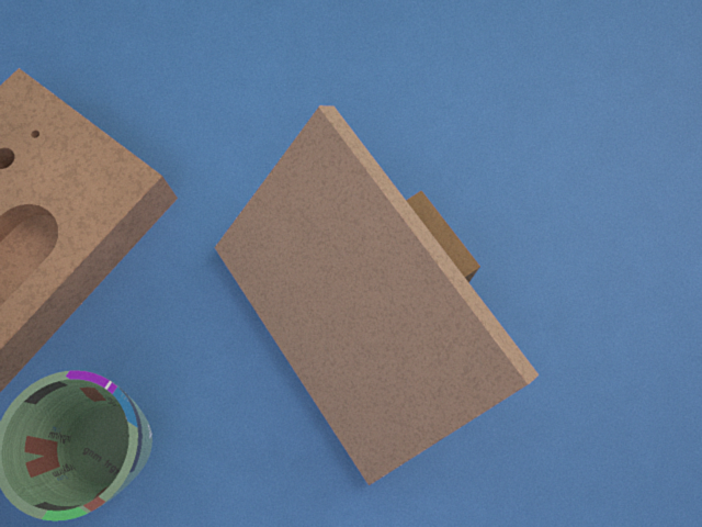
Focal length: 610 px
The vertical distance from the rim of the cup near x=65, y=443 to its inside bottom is 1.8 inches.
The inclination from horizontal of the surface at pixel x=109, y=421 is 0 degrees.
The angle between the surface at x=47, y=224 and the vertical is 90 degrees.
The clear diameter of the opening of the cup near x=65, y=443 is 2.1 inches.
